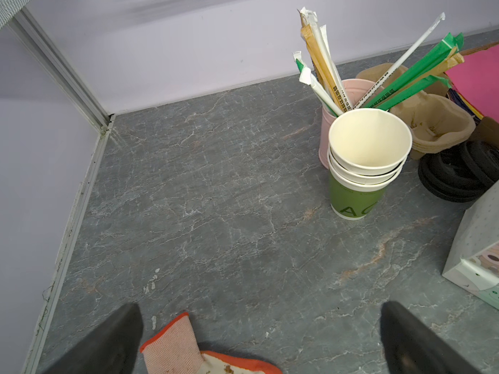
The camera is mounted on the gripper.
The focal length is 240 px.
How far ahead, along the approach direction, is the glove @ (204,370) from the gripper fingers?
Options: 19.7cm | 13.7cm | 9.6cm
9.6cm
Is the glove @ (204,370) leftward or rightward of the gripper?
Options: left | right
left
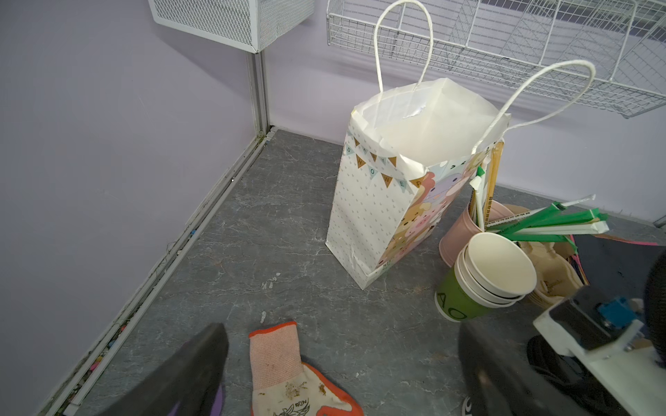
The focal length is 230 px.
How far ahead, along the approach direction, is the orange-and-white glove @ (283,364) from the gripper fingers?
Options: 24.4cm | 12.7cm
12.7cm
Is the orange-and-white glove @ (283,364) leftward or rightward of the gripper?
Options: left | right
left
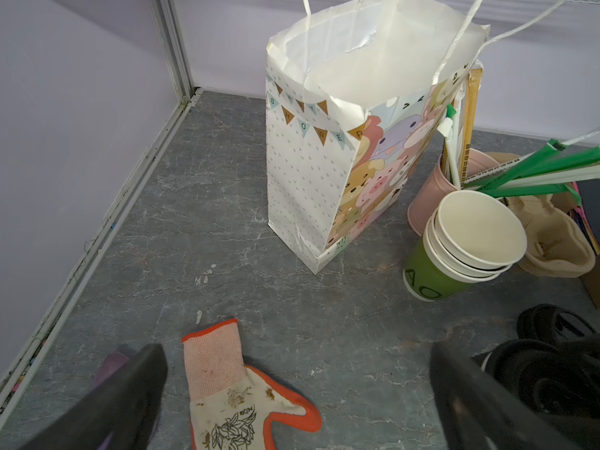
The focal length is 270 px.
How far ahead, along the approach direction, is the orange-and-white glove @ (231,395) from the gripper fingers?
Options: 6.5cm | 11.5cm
11.5cm
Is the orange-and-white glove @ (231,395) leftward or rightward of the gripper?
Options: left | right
left
